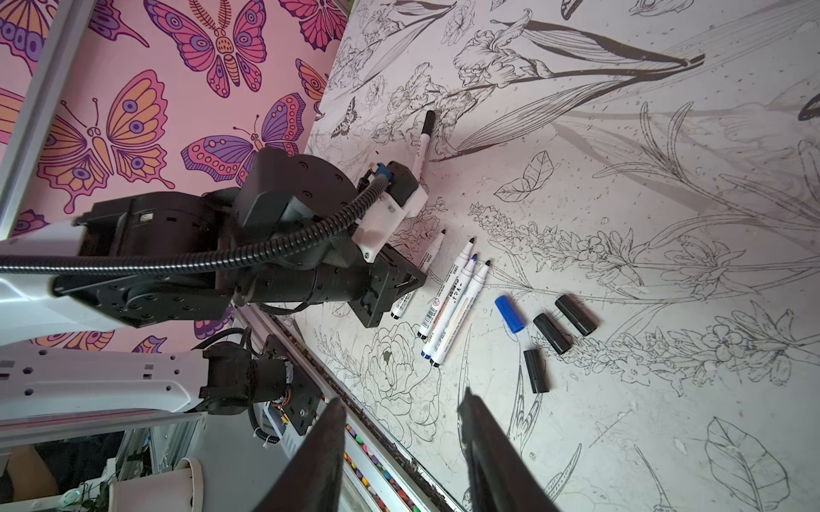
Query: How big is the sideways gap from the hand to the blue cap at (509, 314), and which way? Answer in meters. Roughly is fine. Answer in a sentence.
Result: Relative to the jaws, the side-to-side position of the blue cap at (509, 314) is 0.11 m to the right.
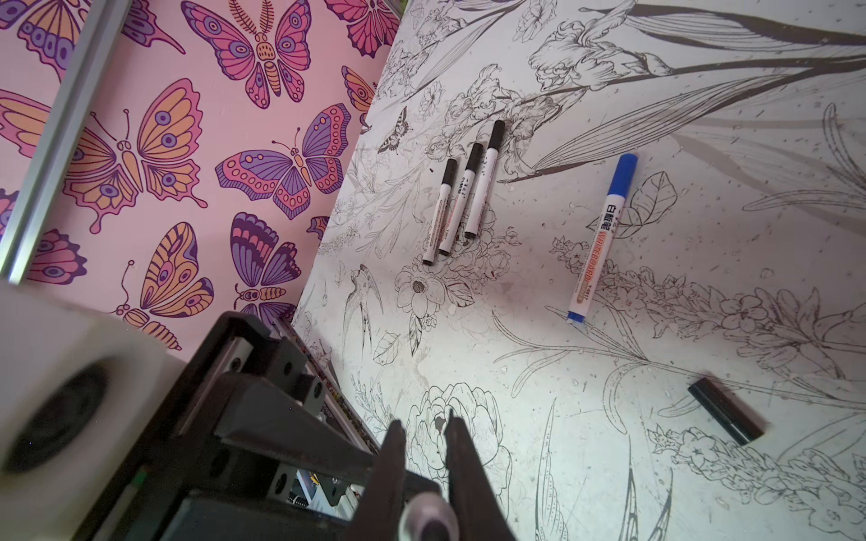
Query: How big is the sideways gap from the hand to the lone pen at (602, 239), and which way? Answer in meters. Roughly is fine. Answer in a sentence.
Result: Relative to the jaws, the side-to-side position of the lone pen at (602, 239) is 0.15 m to the right.
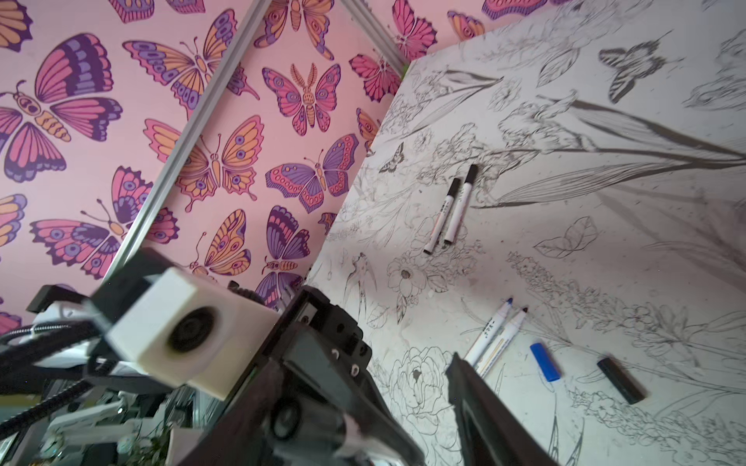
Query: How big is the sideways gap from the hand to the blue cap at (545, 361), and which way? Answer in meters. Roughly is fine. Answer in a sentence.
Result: Relative to the jaws, the side-to-side position of the blue cap at (545, 361) is 0.19 m to the right.
